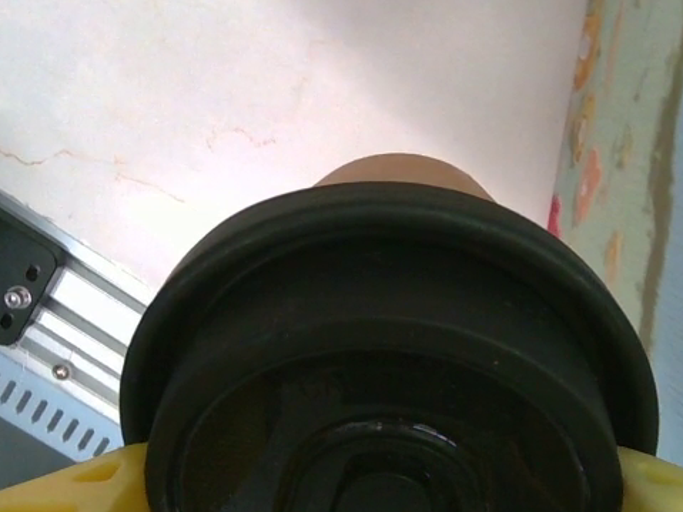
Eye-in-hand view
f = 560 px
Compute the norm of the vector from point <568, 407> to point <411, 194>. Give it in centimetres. Straight line: 3.6 centimetres.
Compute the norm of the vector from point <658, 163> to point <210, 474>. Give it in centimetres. Straight line: 16.0 centimetres.
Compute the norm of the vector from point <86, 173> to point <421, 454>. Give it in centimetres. Straight line: 29.1 centimetres.
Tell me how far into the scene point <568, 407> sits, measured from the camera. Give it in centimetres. Point <568, 407> sits about 7.1 centimetres away.
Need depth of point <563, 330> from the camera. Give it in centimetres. Somewhere near 8.1 centimetres.
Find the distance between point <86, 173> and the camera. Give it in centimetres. About 31.6 centimetres from the camera.
